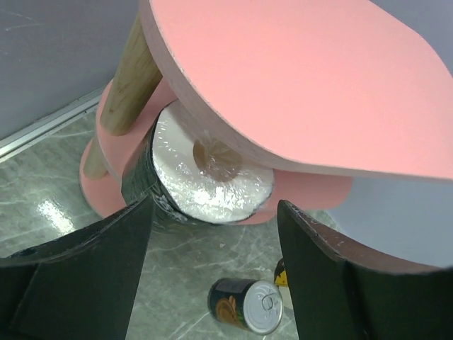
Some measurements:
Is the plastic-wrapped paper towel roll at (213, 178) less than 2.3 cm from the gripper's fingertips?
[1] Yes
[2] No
[2] No
